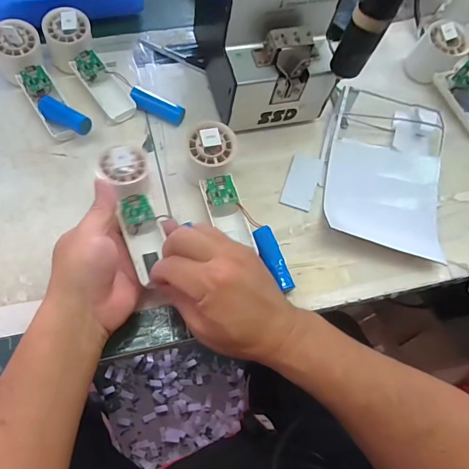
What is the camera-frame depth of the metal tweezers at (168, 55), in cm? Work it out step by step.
Opposite edges: (139, 41), (204, 69)
Real span across the line of sight ≈ 10.0 cm
Apparent span = √((204 − 139)² + (69 − 41)²) = 71 px
Focal length ≈ 370 px
Distance from the camera = focal length × real span / apparent span = 370 × 10.0 / 71 = 52.1 cm
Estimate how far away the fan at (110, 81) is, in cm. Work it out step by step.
Opposite edges: (53, 10), (175, 126)
Real span across the line of sight ≈ 21.7 cm
Apparent span = √((175 − 53)² + (126 − 10)²) = 168 px
Distance from the camera = focal length × real span / apparent span = 370 × 21.7 / 168 = 47.8 cm
